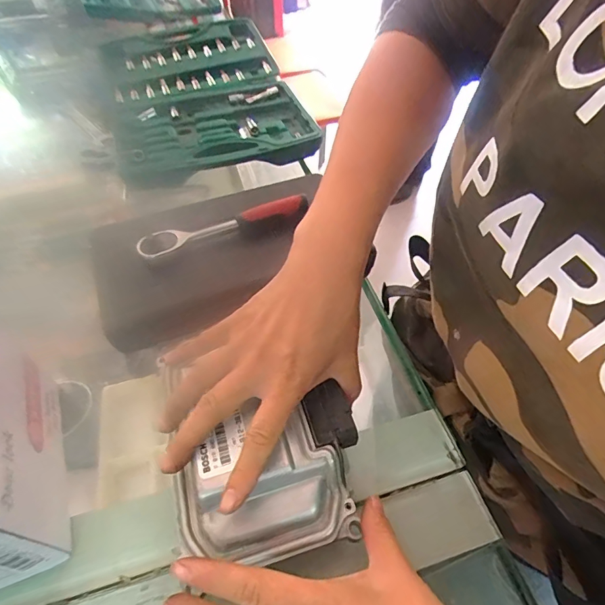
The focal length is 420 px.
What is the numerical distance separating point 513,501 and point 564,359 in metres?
0.16

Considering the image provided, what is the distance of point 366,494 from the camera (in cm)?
28.1

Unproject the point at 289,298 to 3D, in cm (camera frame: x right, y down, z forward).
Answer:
(-0.8, -0.3, 25.6)

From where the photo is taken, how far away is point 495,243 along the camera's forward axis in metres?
0.19

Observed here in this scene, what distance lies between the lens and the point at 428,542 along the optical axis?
265mm

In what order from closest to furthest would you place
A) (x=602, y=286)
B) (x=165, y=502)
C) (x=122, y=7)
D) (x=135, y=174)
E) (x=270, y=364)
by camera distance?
(x=602, y=286) → (x=270, y=364) → (x=165, y=502) → (x=135, y=174) → (x=122, y=7)

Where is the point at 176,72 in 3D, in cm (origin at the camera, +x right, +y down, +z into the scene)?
(-17.9, -32.7, 59.0)

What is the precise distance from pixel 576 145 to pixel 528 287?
56mm

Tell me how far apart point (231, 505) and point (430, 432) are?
0.16 meters

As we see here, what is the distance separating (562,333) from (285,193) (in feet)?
1.03

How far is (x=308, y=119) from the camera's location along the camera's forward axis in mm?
515

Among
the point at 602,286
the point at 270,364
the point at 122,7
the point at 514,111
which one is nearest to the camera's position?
the point at 602,286

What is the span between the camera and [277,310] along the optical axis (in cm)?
25.8

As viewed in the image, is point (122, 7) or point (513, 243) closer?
point (513, 243)

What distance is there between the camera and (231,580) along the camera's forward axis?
0.670ft

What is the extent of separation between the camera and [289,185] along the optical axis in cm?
42.1

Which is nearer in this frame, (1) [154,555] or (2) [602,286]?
(2) [602,286]

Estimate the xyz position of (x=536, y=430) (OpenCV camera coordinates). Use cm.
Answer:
(10.2, 5.6, 18.2)

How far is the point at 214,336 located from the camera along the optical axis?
28.0 cm

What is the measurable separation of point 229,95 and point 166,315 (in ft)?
1.12

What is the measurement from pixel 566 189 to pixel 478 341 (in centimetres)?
9.2

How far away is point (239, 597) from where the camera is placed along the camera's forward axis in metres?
0.20

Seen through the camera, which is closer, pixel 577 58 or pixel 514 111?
pixel 577 58
